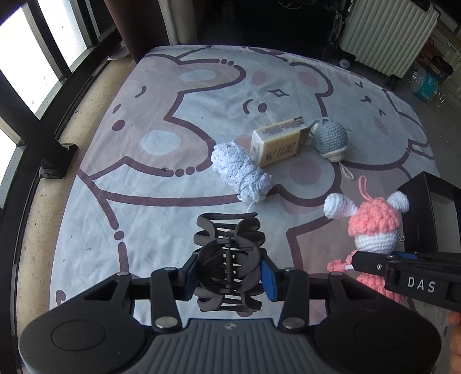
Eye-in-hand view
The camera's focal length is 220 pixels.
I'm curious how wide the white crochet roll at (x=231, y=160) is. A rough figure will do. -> That'd be about 4 cm.
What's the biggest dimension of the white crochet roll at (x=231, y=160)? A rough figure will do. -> 9 cm, roughly.
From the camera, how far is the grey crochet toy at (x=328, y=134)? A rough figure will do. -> That's 26 cm.
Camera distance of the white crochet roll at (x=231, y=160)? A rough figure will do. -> About 24 cm from the camera.
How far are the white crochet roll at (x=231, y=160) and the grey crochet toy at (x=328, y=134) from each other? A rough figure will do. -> Roughly 14 cm in a straight line.
